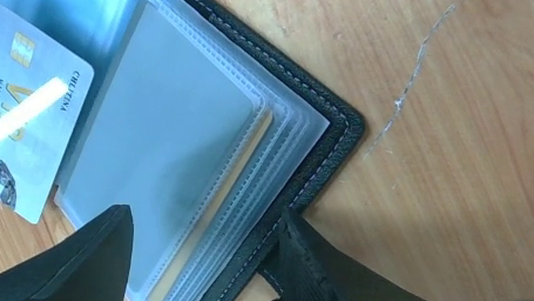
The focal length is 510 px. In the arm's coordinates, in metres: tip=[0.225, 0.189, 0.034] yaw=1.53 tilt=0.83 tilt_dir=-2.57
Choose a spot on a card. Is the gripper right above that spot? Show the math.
Card: at (19, 78)
Spot straight below the gripper: (209, 212)
Error right in the image ≈ -0.078 m
Error up in the image ≈ 0.038 m
Image right, in the arm's axes = (cos(yaw), sin(yaw)) = (cos(1.53), sin(1.53)) = (0.041, 0.999)
Image up, in the arm's axes = (-sin(yaw), cos(yaw)) = (-0.999, 0.041)
Move = error right · image right + error up · image up = -0.078 · (0.041, 0.999) + 0.038 · (-0.999, 0.041) = (-0.041, -0.076) m
Target = tip + move = (0.225, 0.189) + (-0.041, -0.076) = (0.184, 0.113) m
Distance to move = √((-0.041)² + (-0.076)²) = 0.086 m
Lined up (within 0.02 m)? 0.086 ≥ 0.02, so no
